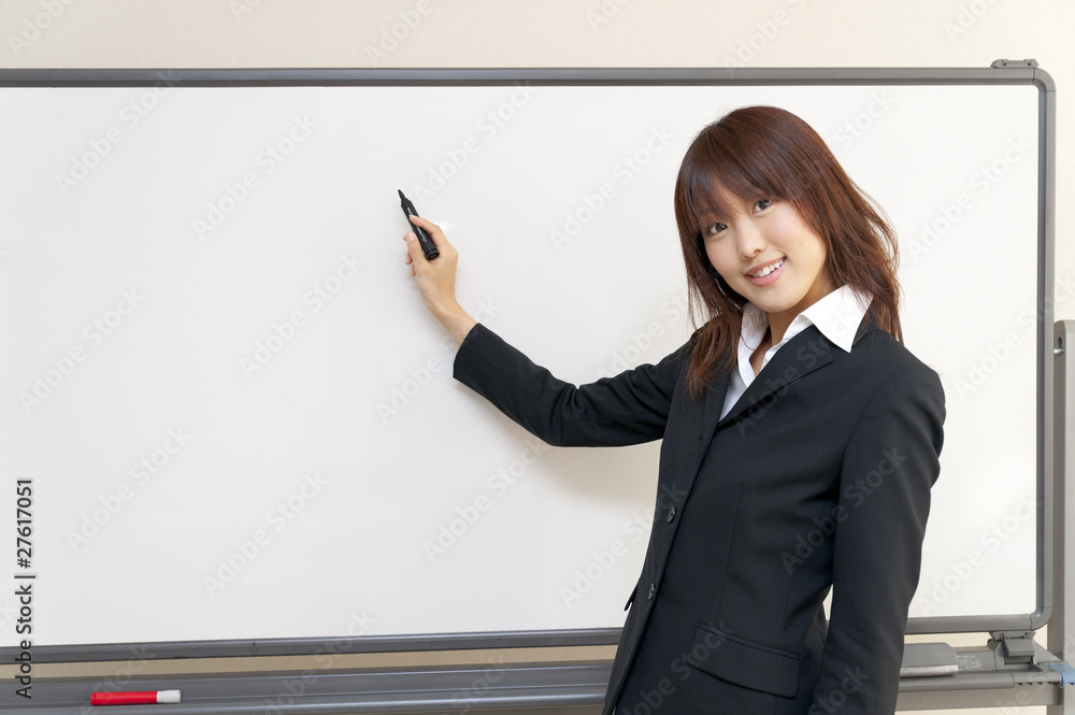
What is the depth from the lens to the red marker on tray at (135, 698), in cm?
108.1
